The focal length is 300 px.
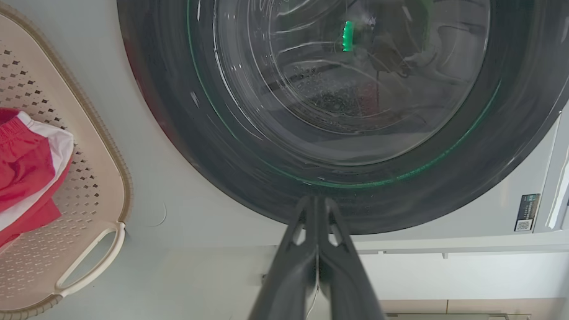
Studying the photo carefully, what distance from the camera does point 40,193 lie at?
1.215ft

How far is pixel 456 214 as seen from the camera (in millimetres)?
410

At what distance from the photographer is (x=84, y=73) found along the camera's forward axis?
384 millimetres

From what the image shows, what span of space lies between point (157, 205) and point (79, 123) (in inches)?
6.58

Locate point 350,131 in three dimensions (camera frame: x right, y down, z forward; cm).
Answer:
(9.2, -3.9, 41.1)

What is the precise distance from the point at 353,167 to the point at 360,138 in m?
0.04

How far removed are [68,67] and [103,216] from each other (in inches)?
7.34

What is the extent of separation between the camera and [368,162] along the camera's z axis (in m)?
0.40

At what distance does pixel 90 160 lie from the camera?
0.42 metres

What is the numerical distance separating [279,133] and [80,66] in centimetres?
24.5

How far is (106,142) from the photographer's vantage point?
418 millimetres

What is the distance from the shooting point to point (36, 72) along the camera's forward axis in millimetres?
364

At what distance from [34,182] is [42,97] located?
0.10m

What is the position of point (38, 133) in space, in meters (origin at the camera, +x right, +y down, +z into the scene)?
(-0.275, -0.029, 0.367)

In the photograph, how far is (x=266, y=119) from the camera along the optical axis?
426mm

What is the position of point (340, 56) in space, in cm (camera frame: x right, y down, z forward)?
(7.2, -13.3, 38.9)

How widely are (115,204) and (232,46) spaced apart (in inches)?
10.13

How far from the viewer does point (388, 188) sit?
0.39 metres
